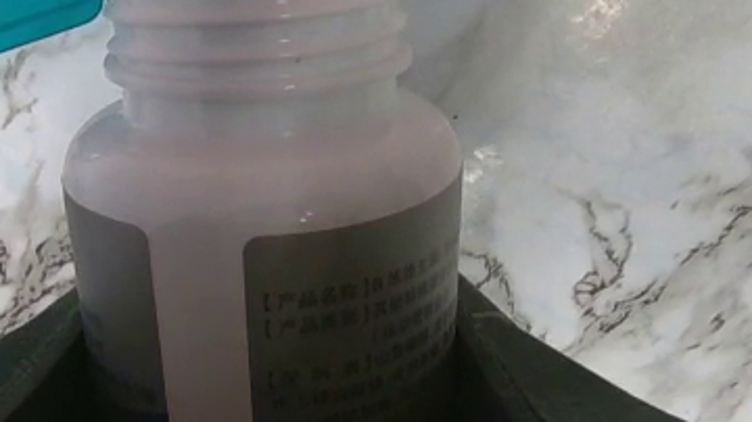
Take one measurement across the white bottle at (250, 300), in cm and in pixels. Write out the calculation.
Physical span ≈ 4.5 cm
Endpoints: (82, 300), (454, 300)
Span in the image = 454 - 82 = 372 px
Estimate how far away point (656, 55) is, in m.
0.148
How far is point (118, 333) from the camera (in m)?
0.094
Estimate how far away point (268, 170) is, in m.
0.084
